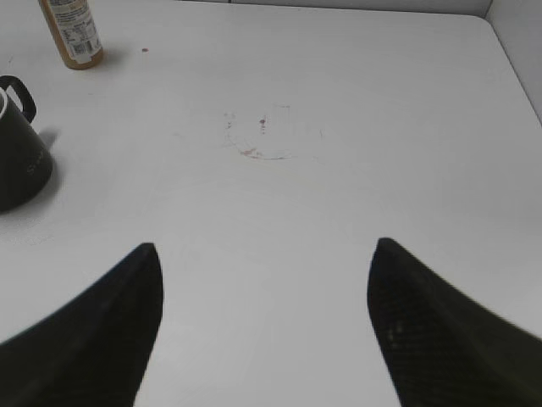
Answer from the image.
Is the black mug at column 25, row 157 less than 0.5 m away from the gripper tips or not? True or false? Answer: True
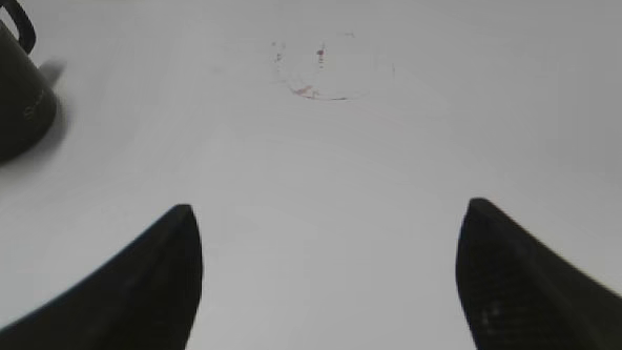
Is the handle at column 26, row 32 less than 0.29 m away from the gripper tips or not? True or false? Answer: False
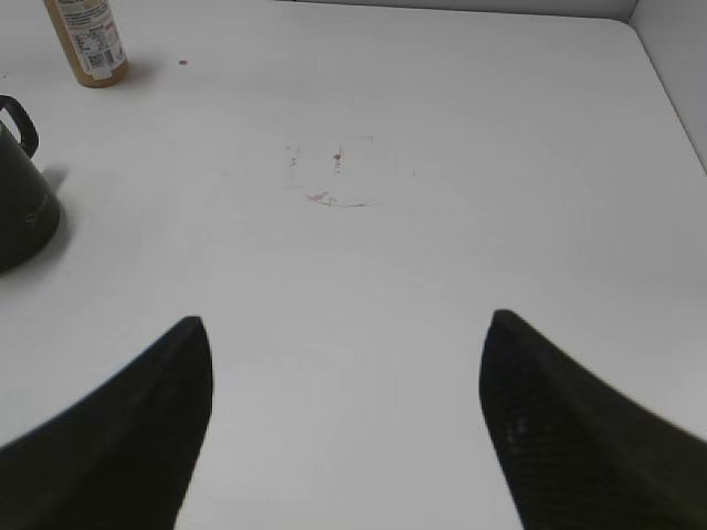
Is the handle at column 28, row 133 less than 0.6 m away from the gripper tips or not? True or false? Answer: True
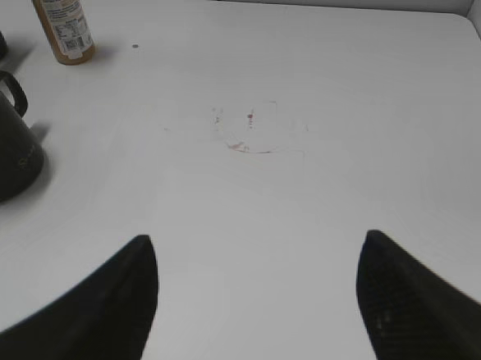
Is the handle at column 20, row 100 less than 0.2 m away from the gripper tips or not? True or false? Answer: False
